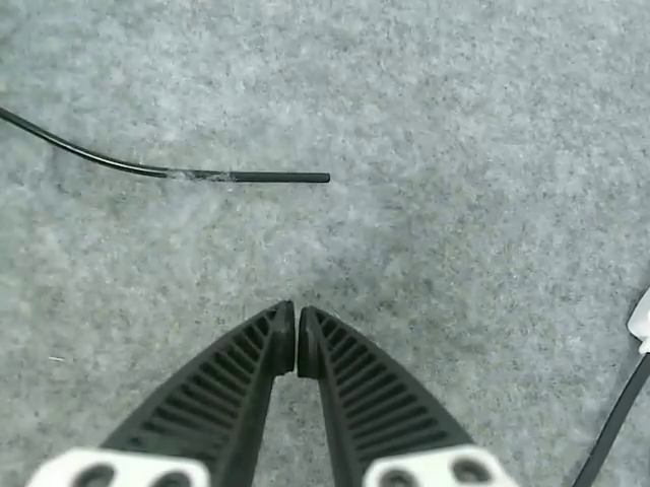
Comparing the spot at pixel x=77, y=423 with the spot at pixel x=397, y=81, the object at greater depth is the spot at pixel x=397, y=81.
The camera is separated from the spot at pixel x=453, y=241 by 201 millimetres.
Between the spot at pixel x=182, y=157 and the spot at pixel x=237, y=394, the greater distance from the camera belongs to the spot at pixel x=182, y=157.
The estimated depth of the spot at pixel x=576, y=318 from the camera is 203 millimetres.
